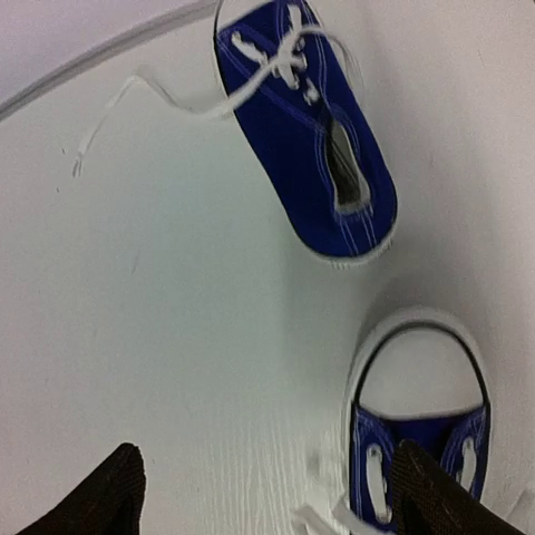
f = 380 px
What's the depth of the shoe at (x=304, y=125) in this frame? I need it in inches.
8.5

Where's the shoe at (x=304, y=125) relative to the claw, left or right?
right

